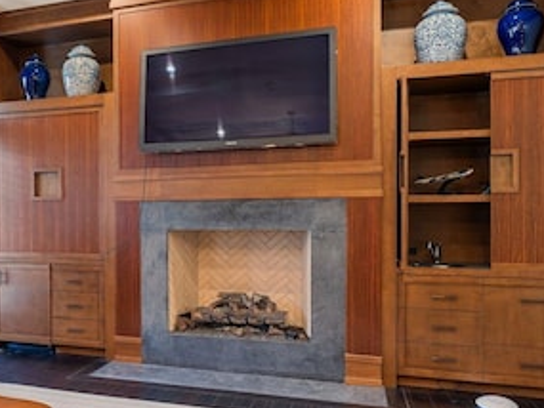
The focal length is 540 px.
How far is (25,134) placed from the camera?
4.59m

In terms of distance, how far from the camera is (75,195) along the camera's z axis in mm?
4497

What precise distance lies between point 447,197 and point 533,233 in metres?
0.56

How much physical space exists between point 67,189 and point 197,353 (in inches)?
71.6

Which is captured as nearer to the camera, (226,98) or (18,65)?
(226,98)

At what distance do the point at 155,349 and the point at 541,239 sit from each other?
112 inches

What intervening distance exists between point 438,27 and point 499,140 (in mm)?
908

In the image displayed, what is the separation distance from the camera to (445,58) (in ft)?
13.7

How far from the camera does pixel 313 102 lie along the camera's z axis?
13.5 feet

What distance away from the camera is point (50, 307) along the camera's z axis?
448cm

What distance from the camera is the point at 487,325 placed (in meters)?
4.02

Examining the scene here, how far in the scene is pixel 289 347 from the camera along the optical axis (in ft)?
13.5

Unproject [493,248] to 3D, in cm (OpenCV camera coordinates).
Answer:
(144, 31, 405)

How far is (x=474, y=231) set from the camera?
459 centimetres

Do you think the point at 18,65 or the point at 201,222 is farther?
the point at 18,65

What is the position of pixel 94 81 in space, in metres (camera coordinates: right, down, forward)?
(-1.63, -1.13, 4.69)

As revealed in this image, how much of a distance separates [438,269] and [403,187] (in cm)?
62

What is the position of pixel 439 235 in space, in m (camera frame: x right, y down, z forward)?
(1.26, 0.25, 4.60)

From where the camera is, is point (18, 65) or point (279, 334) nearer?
point (279, 334)

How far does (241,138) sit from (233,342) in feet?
5.18

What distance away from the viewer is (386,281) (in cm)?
409
